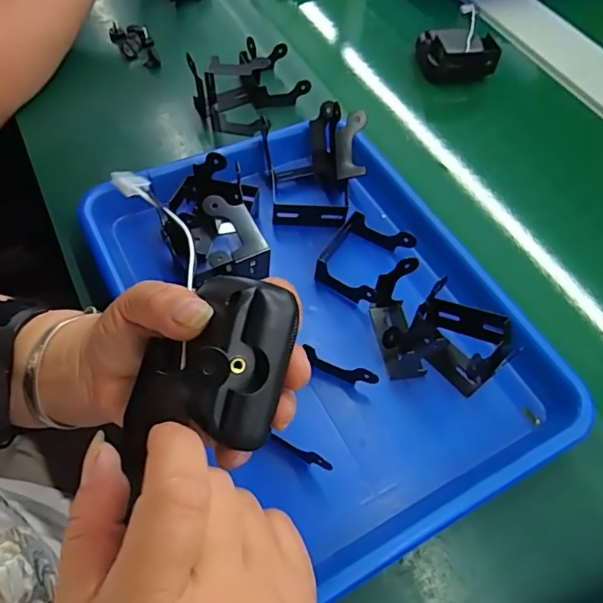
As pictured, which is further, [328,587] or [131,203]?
[131,203]

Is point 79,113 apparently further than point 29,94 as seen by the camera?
Yes

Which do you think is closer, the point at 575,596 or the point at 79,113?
the point at 575,596

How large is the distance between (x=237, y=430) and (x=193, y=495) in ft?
0.146

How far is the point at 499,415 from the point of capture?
34.8 centimetres

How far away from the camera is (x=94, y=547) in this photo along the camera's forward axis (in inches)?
6.76

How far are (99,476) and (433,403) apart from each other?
9.26 inches

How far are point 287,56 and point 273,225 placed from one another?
0.231 metres

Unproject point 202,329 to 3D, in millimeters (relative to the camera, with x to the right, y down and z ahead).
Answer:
(-39, 11, 203)

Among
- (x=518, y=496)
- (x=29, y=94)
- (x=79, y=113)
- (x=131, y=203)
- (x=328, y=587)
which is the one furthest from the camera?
(x=79, y=113)

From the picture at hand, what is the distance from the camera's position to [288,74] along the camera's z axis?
56.0 cm

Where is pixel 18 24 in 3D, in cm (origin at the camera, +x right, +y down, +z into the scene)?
(-24.4, -24.0, 44.7)

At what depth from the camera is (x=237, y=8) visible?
0.659m

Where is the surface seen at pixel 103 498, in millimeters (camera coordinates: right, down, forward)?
(-69, 68, 179)

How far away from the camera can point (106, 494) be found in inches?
7.05

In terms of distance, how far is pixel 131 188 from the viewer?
26.6 cm

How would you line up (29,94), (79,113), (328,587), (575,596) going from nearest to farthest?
(328,587) < (575,596) < (29,94) < (79,113)

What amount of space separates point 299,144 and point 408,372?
0.755ft

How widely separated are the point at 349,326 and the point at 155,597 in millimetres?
262

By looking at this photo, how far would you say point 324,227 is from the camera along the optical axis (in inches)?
16.56

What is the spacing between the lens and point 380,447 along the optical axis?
331 mm

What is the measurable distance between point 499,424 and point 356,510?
11.4 cm

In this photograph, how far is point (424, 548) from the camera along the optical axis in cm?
30.4
